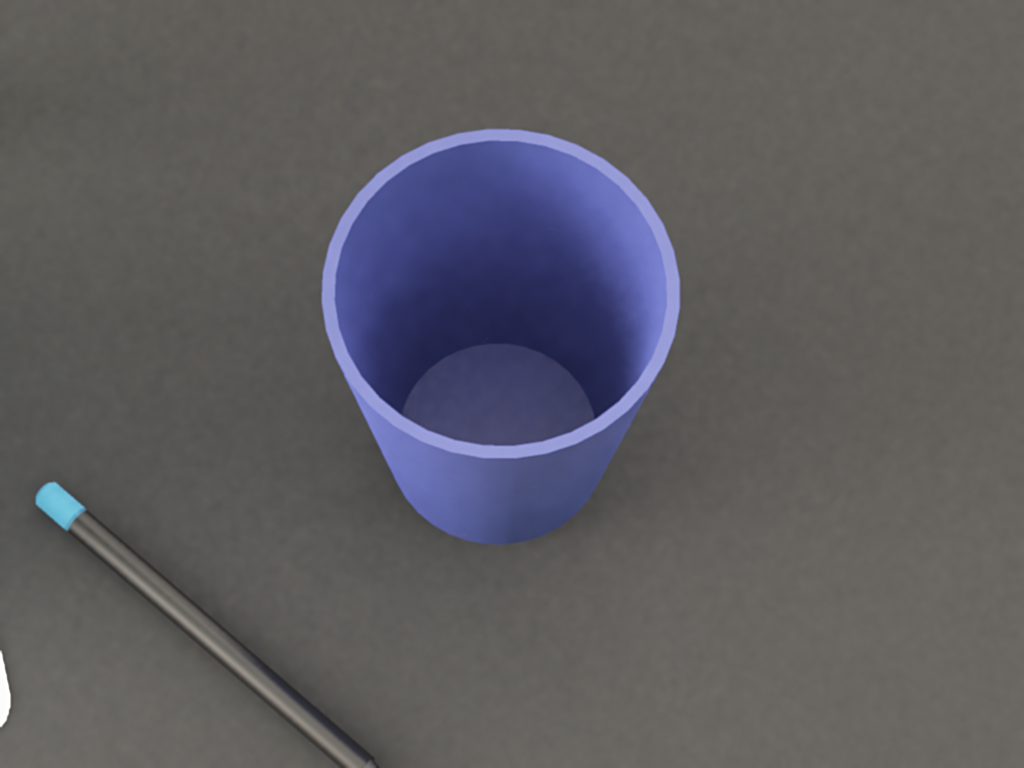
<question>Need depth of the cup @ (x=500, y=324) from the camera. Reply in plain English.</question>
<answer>Its depth is about 753 millimetres.</answer>
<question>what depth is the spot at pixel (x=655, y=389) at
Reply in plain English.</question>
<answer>It's about 762 millimetres away.</answer>
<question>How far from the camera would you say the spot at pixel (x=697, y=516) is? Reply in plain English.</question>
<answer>It's about 749 millimetres away.</answer>
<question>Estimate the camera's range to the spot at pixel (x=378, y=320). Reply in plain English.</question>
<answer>Close to 710 millimetres.</answer>
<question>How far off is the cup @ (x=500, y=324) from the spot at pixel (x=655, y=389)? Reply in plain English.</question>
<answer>Roughly 47 millimetres in a straight line.</answer>
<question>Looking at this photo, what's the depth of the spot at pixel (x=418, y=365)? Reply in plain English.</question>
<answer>I'd say 752 millimetres.</answer>
